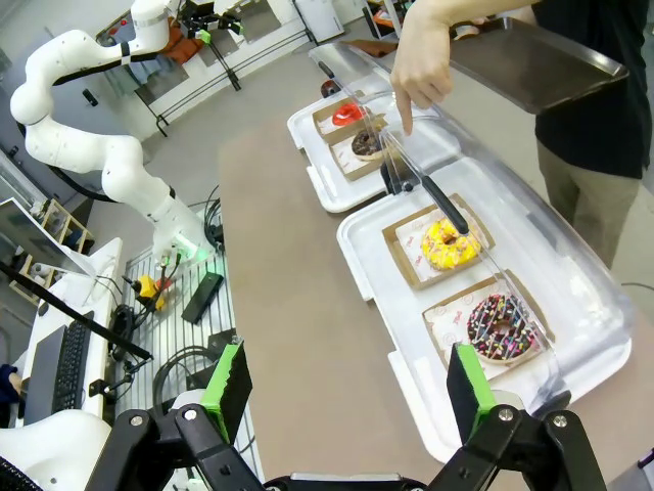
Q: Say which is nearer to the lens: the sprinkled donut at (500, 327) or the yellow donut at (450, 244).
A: the sprinkled donut
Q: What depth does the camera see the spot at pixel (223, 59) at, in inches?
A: around 157.5 inches
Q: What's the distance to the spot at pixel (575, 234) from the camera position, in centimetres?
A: around 37.5 centimetres
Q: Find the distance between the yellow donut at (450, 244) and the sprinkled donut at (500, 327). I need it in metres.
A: around 0.160 metres
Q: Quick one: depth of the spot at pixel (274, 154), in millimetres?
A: around 967 millimetres
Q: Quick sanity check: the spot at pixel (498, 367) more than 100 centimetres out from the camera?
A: no
